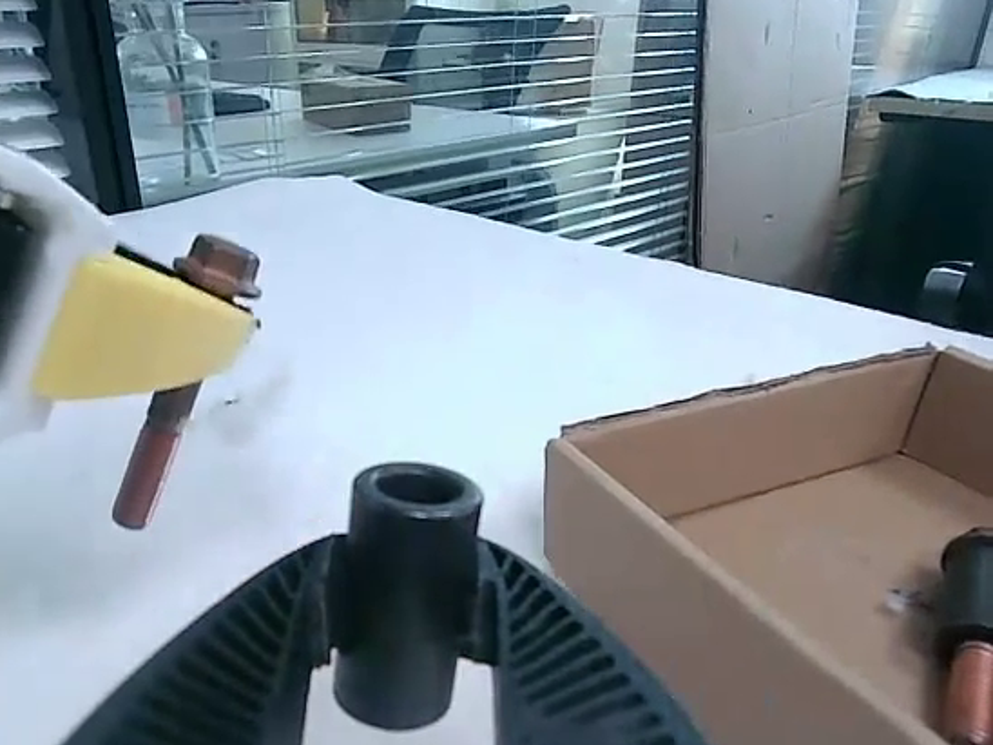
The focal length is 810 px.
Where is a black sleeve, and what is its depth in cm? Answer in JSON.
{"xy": [410, 588], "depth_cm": 11.4}
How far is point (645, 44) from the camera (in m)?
1.127
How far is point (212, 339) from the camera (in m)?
0.168
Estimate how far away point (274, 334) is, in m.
0.394
